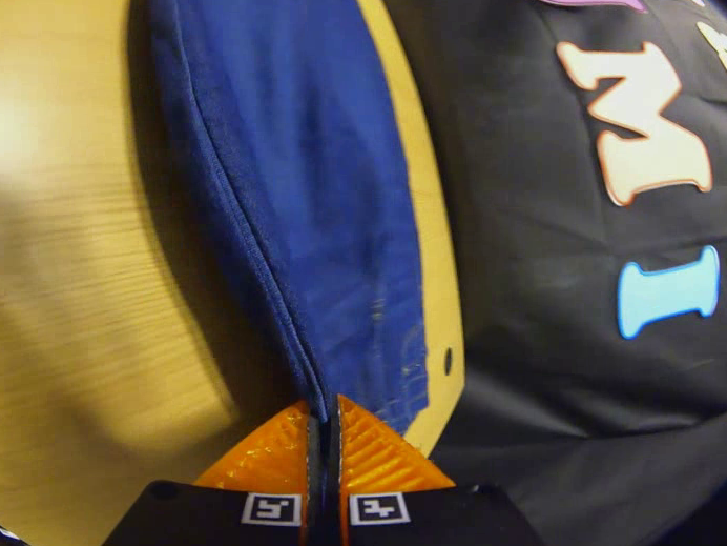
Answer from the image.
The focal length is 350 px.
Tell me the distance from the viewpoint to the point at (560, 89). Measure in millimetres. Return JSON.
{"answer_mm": 504}
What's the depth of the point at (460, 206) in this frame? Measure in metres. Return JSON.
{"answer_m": 0.694}
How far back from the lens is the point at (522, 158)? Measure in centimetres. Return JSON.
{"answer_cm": 59.1}
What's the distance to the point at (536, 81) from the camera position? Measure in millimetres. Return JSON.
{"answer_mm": 524}
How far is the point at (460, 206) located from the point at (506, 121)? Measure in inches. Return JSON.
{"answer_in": 9.2}
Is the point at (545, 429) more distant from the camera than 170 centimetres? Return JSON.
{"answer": false}
